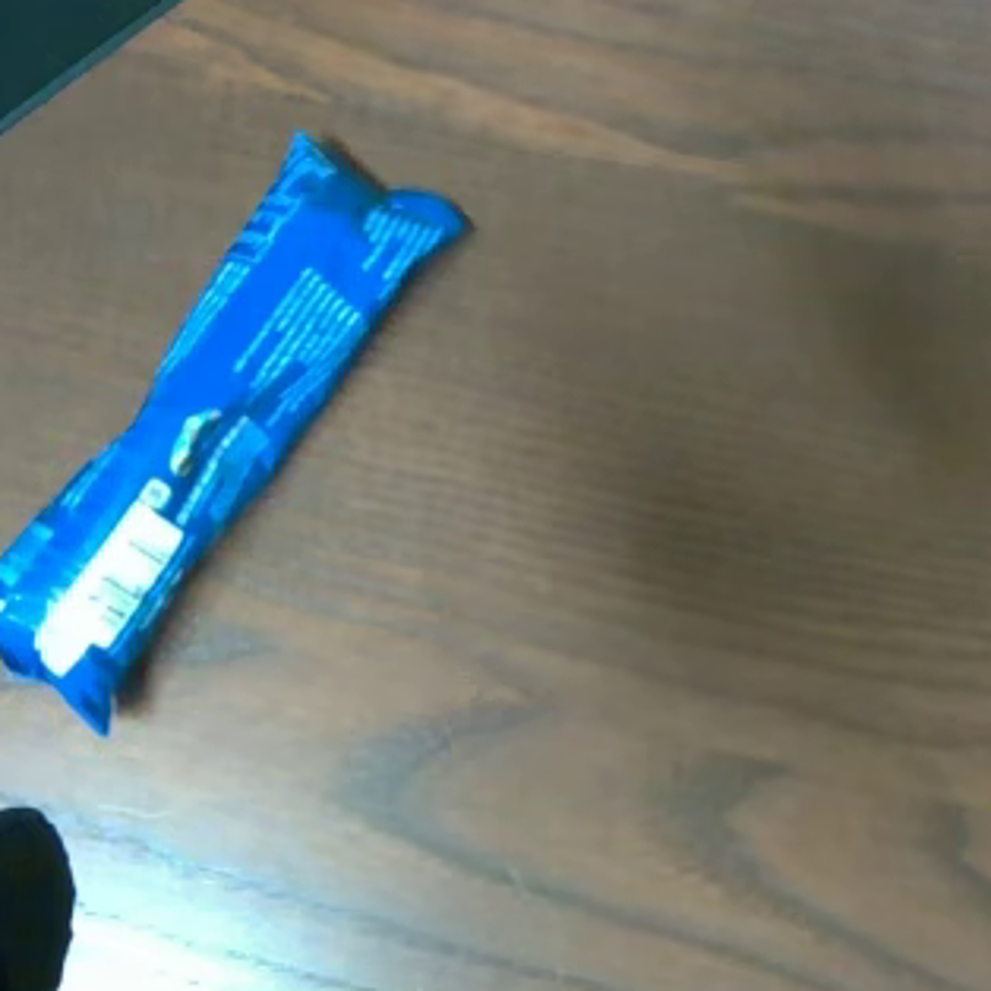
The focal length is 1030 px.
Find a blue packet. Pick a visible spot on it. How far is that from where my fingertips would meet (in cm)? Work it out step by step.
Where the fingertips would meet: pixel (540, 892), depth ~ 9.5 cm
Blue packet: pixel (64, 604), depth ~ 26.6 cm
Forward = object depth - fingertip depth = 26.6 - 9.5 = 17.1 cm
Right of the fingertips ~ -12.5 cm
Down from the fingertips ~ -1.2 cm
Distance = sqrt(forward**2 + right**2 + down**2) = sqrt(17.1**2 + (-12.5)**2 + (-1.2)**2) = 21.2 cm
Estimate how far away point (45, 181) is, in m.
0.328
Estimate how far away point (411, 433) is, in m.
0.321
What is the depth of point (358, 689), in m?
0.302
